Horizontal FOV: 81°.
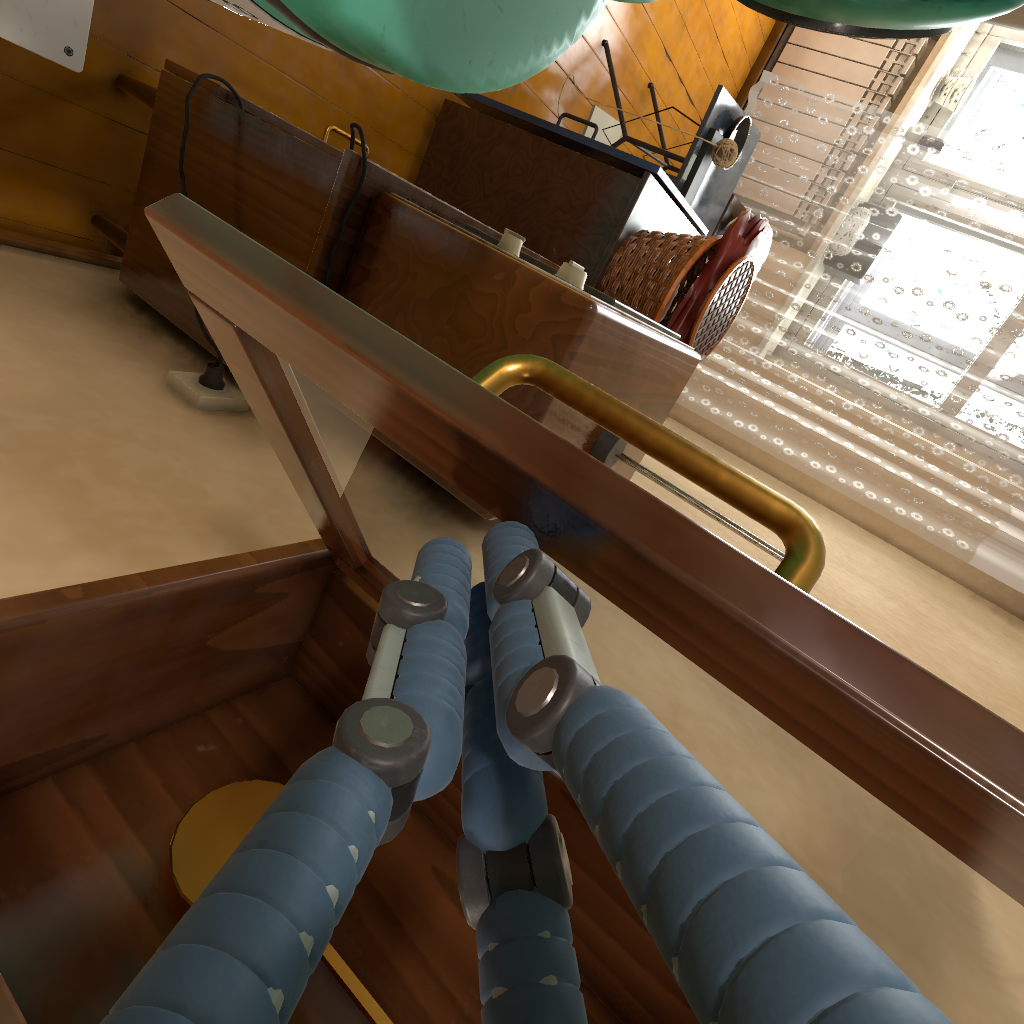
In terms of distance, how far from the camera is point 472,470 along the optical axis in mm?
175

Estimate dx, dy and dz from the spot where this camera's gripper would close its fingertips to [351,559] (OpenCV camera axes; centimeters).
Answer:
(-9.9, 1.1, 23.7)

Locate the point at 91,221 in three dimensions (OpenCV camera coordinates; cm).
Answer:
(-84.1, -58.1, 120.6)

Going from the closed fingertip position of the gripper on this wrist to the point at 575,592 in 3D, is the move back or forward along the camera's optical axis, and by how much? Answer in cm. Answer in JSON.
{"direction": "back", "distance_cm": 3.3}

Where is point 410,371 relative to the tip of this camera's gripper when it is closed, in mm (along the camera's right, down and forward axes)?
(-21, -61, 8)

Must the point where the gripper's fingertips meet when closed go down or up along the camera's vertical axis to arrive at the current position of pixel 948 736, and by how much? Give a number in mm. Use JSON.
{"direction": "down", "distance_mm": 23}

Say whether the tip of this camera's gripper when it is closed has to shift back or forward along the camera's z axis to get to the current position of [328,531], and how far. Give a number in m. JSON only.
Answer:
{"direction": "forward", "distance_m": 0.221}

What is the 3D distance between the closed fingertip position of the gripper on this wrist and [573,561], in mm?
26

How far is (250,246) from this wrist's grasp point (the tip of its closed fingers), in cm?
14.5

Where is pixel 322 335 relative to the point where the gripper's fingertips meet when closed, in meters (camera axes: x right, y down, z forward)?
(-0.050, -0.075, 0.019)

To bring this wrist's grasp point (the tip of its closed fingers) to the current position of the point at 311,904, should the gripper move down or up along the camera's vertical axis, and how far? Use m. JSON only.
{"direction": "down", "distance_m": 0.024}

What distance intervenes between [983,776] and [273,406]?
0.907ft

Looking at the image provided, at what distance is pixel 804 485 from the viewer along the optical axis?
3067 millimetres

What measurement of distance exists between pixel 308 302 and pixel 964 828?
0.709 feet

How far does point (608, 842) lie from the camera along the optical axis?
68 mm

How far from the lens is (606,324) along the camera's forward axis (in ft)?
2.516

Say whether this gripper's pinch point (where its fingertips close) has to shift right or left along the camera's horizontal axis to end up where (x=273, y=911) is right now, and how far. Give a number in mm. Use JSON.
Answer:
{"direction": "left", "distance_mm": 18}

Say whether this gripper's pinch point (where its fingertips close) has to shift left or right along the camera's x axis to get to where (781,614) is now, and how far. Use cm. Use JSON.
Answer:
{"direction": "right", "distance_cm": 6.7}

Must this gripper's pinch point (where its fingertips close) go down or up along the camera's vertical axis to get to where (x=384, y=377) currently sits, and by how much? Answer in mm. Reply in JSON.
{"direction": "up", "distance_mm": 59}

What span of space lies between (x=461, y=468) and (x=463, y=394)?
23mm
